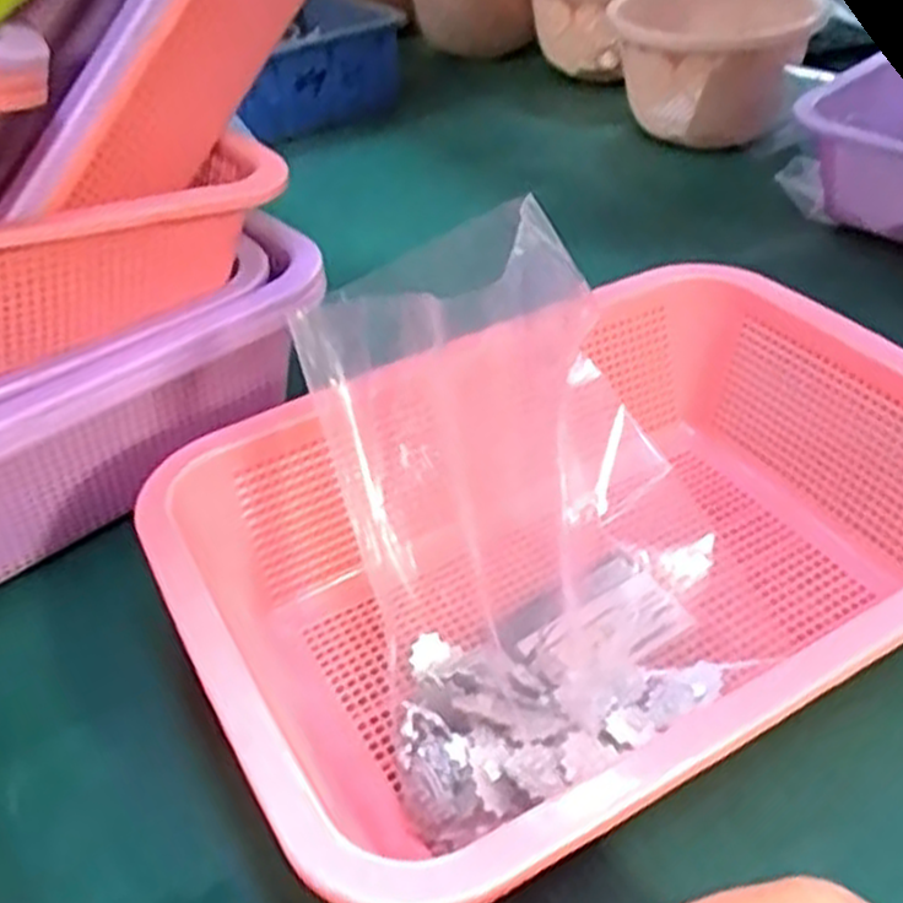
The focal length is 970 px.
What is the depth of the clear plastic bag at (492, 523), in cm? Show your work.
Edges: (358, 280), (605, 770)
Actual size ~ 18.6 cm
Apparent size = sqrt((605 - 358)**2 + (770 - 280)**2) = 549 px
Depth = focal length * actual size / apparent size = 970 * 18.6 / 549 = 32.9 cm
